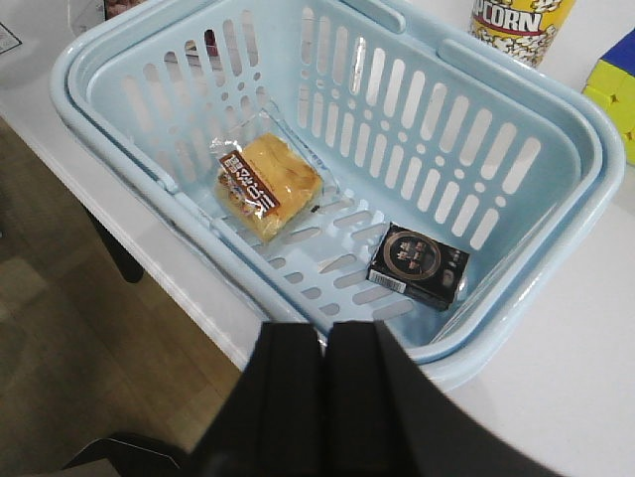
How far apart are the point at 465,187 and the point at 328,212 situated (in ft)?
0.44

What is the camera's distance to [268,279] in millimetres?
232

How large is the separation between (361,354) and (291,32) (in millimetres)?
377

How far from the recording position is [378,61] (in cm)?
37.9

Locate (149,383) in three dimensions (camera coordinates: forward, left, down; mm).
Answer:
(1160, 389, 368)

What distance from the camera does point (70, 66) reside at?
31.3 centimetres

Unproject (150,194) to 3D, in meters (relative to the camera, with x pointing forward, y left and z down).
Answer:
(0.257, 0.086, -0.017)

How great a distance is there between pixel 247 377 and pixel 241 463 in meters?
0.02

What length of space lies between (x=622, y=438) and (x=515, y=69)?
283 mm

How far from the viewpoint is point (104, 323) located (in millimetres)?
1239

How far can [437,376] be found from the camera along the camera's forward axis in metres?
0.21

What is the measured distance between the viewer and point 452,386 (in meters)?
0.21

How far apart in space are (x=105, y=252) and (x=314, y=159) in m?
1.03

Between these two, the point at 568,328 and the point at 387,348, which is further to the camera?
the point at 568,328

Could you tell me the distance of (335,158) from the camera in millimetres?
490

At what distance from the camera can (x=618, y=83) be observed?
466mm

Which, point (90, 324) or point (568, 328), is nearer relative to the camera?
point (568, 328)

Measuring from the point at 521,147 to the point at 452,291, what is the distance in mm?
127

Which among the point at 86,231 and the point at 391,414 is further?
the point at 86,231

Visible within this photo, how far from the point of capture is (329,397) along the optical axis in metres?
0.09

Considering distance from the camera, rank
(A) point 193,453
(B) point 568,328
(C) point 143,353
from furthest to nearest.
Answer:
(C) point 143,353
(B) point 568,328
(A) point 193,453

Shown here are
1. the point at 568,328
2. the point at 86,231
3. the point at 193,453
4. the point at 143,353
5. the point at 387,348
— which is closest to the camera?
the point at 193,453

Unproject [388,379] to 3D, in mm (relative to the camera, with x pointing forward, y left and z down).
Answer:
(88, -13, 27)
